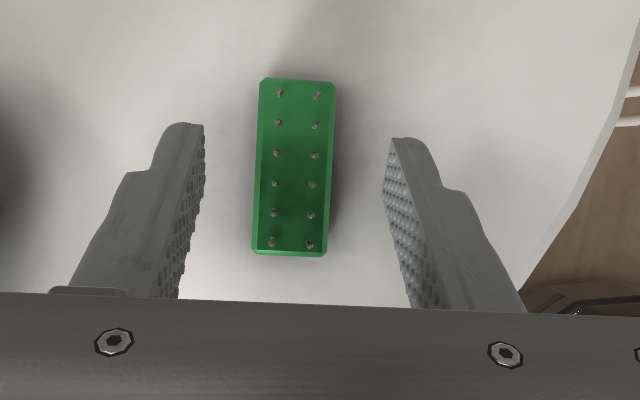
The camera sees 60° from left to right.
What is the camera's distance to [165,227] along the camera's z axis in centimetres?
11.2

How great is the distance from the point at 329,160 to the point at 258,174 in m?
0.02

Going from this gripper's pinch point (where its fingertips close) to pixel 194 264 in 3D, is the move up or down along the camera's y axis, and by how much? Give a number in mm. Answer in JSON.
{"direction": "down", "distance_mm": 35}

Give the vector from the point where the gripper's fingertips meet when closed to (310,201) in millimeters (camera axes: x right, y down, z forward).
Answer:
(4, 12, 24)

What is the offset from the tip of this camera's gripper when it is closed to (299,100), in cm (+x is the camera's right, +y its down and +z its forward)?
(0.0, -2.2, 2.2)

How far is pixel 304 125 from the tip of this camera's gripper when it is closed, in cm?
2.6

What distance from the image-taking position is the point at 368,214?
0.20 meters

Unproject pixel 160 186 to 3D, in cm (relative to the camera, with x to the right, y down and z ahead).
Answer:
(-3.6, -0.3, 12.4)

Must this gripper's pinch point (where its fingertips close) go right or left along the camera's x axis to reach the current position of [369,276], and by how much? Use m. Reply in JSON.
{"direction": "right", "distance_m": 0.025}

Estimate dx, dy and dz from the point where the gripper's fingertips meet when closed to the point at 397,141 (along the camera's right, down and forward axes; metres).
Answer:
(0.029, -0.005, -0.006)

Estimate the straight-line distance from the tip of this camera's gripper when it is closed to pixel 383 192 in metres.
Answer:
0.03

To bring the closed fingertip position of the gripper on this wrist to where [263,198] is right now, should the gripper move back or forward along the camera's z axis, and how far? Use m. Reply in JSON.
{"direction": "forward", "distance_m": 0.023}

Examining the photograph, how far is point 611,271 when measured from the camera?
41.44 inches

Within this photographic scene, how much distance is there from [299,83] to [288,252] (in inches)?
2.25

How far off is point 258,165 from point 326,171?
0.075 feet

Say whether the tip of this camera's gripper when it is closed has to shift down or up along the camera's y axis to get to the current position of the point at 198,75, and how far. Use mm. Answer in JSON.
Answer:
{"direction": "up", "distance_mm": 32}

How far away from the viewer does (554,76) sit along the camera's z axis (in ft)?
0.68

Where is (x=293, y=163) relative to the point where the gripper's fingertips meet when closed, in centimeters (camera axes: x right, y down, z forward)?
(-0.2, -0.1, 2.3)

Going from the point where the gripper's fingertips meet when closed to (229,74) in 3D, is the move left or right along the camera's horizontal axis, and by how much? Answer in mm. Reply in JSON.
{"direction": "left", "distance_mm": 25}

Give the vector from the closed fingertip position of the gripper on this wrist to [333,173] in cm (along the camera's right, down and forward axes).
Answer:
(1.2, 0.2, 3.8)
